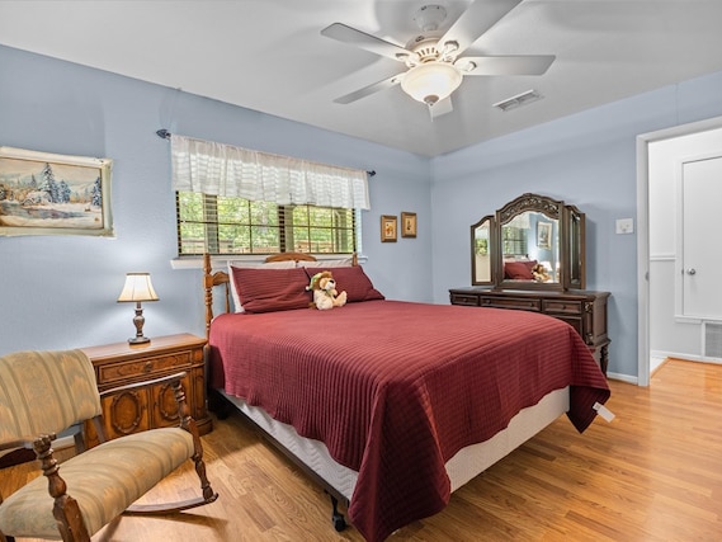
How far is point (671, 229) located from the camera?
391cm

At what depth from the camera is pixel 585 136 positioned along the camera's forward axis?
3485mm

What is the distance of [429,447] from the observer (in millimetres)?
1260

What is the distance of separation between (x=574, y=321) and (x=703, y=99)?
6.59 ft

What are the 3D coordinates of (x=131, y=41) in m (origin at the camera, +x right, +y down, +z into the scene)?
(-1.38, -1.38, 2.22)

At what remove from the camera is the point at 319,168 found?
3736 mm

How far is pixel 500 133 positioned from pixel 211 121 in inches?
117

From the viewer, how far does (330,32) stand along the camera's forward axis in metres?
1.67

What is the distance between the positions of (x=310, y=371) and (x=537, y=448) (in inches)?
60.2

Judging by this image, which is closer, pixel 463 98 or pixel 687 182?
pixel 463 98

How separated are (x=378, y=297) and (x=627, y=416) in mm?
2134

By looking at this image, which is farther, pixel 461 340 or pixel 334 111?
pixel 334 111

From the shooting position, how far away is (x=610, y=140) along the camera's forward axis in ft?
10.9

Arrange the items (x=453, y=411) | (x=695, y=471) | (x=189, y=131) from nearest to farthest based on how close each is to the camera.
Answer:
(x=453, y=411), (x=695, y=471), (x=189, y=131)

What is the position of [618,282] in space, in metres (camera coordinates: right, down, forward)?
(2.39, 0.11, 3.33)

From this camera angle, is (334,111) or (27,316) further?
(334,111)

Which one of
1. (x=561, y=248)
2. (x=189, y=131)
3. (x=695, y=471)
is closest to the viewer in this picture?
(x=695, y=471)

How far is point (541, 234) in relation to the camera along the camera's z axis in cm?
372

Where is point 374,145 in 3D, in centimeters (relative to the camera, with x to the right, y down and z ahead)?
(17, -148, 428)

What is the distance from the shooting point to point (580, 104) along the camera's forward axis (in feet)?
10.8

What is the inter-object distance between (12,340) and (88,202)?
98cm

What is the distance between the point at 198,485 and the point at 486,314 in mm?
1943

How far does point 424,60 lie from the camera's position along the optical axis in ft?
6.72
